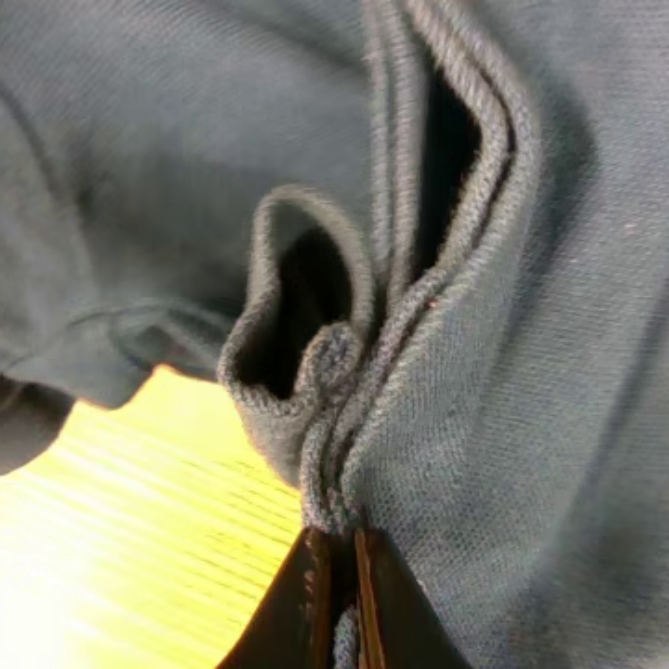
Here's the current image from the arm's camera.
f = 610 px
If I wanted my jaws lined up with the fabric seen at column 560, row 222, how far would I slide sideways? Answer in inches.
right 1.8 in
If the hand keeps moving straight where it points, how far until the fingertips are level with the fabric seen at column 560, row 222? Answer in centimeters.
5.8 cm
